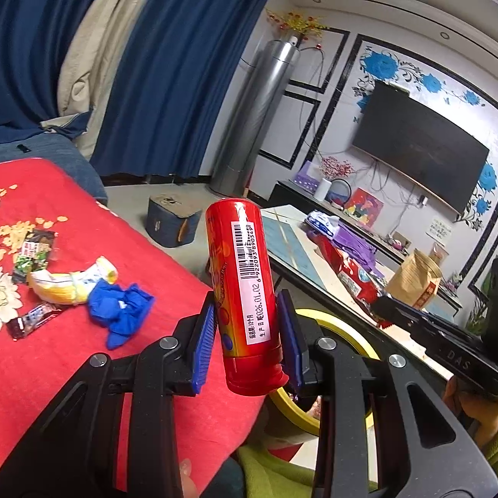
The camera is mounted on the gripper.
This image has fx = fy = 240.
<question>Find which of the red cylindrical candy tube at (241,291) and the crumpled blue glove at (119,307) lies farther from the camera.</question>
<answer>Between the red cylindrical candy tube at (241,291) and the crumpled blue glove at (119,307), the one lying at greater depth is the crumpled blue glove.</answer>
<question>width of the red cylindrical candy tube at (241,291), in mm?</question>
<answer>The real width of the red cylindrical candy tube at (241,291) is roughly 27 mm.</answer>
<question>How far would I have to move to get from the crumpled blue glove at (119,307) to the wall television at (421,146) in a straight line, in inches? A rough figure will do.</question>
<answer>The crumpled blue glove at (119,307) and the wall television at (421,146) are 90 in apart.</answer>
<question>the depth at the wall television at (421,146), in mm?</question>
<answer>Measured from the camera, the wall television at (421,146) is 1487 mm away.</answer>
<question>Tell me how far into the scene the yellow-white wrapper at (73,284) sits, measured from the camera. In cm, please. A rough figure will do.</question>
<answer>Looking through the camera, the yellow-white wrapper at (73,284) is about 19 cm away.</answer>
